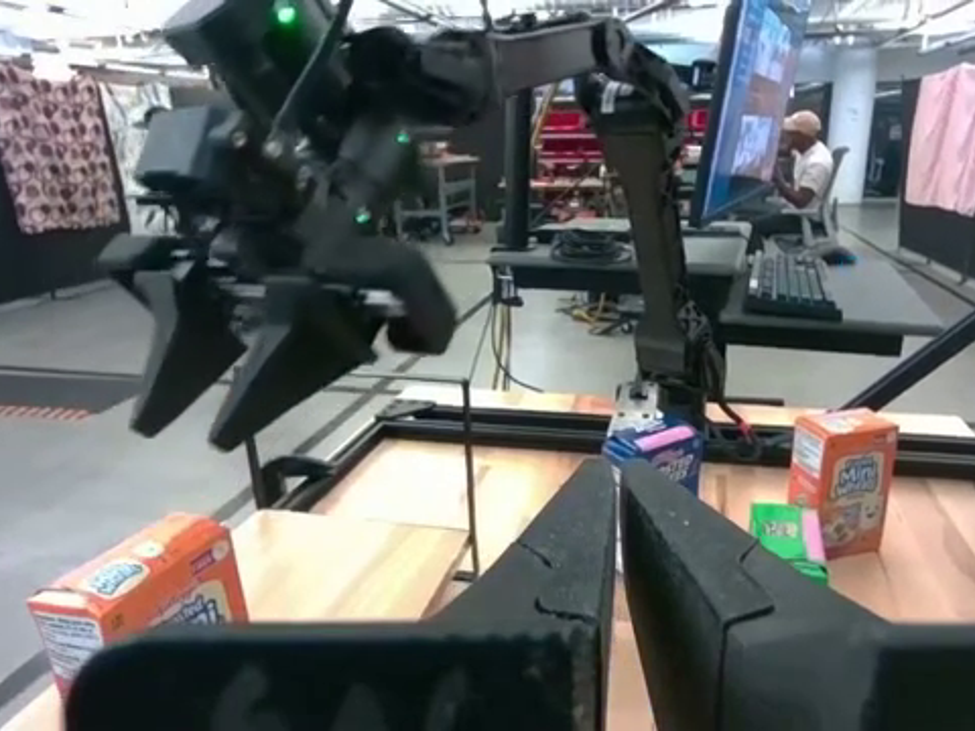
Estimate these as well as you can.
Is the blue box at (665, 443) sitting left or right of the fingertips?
right

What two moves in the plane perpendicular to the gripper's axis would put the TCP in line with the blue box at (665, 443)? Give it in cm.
right: 7.5 cm, down: 17.9 cm

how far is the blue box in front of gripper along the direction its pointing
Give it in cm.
38.0 cm

